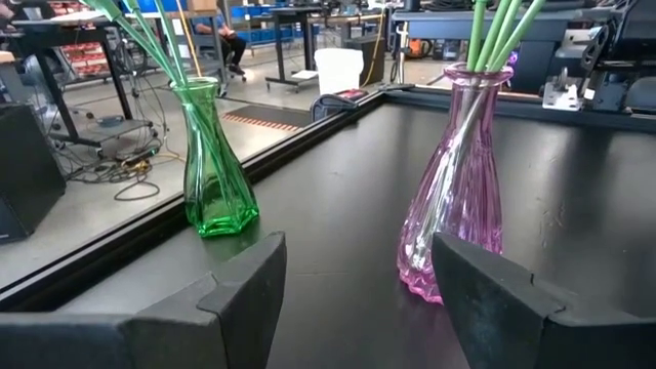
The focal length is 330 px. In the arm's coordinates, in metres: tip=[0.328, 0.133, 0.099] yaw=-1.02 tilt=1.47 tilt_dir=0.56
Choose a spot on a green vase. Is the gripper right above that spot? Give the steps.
Green vase: pixel (221, 209)
Where the gripper would land: below the image
Offset right in the image ≈ -0.109 m
Offset up in the image ≈ 0.163 m
Image right, in the arm's axes = (cos(yaw), sin(yaw)) = (cos(-1.02), sin(-1.02)) = (0.523, -0.852)
Image up, in the arm's axes = (-sin(yaw), cos(yaw)) = (0.852, 0.523)
Move = offset right * image right + offset up * image up = -0.109 * (0.523, -0.852) + 0.163 * (0.852, 0.523) = (0.082, 0.178) m
New position = tip + move = (0.328, 0.133) + (0.082, 0.178) = (0.410, 0.311) m
Length of the move = sqrt(0.082^2 + 0.178^2) = 0.196 m
Lined up (within 0.02 m)? 0.196 >= 0.02, so no
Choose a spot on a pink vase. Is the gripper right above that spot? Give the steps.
Pink vase: pixel (456, 201)
Where the gripper would land: below the image
Offset right in the image ≈ 0.061 m
Offset up in the image ≈ 0.079 m
Image right, in the arm's axes = (cos(yaw), sin(yaw)) = (cos(-1.02), sin(-1.02)) = (0.523, -0.852)
Image up, in the arm's axes = (-sin(yaw), cos(yaw)) = (0.852, 0.523)
Move = offset right * image right + offset up * image up = 0.061 * (0.523, -0.852) + 0.079 * (0.852, 0.523) = (0.099, -0.011) m
New position = tip + move = (0.328, 0.133) + (0.099, -0.011) = (0.427, 0.122) m
Length of the move = sqrt(0.099^2 + (-0.011)^2) = 0.100 m
Lined up (within 0.02 m)? 0.100 >= 0.02, so no
